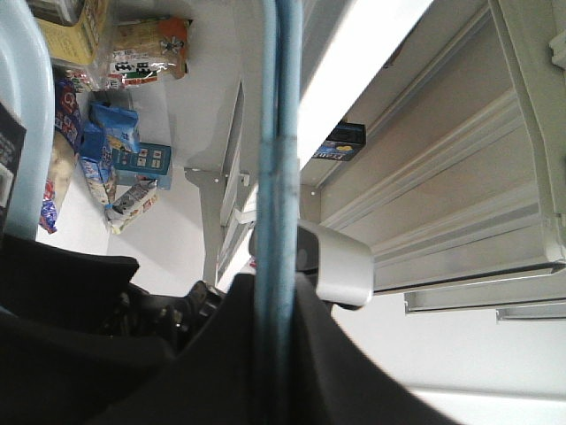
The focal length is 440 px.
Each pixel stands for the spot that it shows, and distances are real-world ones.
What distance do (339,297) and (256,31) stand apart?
17.8cm

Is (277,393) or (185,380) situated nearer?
(185,380)

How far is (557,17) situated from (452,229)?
274 millimetres

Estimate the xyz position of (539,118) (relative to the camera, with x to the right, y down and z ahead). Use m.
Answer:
(0.258, -0.073, 0.425)

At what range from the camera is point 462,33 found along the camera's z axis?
2.011ft

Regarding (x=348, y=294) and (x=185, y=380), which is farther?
(x=348, y=294)

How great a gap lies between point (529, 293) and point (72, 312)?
86.5 cm

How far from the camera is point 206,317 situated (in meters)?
0.184

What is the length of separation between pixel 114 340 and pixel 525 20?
50.3 centimetres

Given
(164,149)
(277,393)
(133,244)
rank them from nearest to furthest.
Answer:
1. (277,393)
2. (164,149)
3. (133,244)

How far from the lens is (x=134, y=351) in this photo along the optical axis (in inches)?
5.18

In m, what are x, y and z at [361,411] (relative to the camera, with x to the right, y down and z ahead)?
(0.012, 0.031, 0.062)

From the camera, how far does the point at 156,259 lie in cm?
133.4

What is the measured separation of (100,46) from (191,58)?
252mm

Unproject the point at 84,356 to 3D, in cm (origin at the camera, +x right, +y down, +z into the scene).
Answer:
(-5.6, 4.8, 12.7)

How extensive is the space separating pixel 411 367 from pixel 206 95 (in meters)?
1.034

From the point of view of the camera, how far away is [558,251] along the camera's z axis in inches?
15.51

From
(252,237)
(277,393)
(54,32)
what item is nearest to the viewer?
(277,393)

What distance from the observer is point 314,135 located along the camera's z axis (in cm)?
21.8

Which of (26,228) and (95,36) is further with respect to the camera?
(95,36)

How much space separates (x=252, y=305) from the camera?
0.314 feet

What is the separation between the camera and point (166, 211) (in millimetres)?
1367

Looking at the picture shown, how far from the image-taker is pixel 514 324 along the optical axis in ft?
4.503
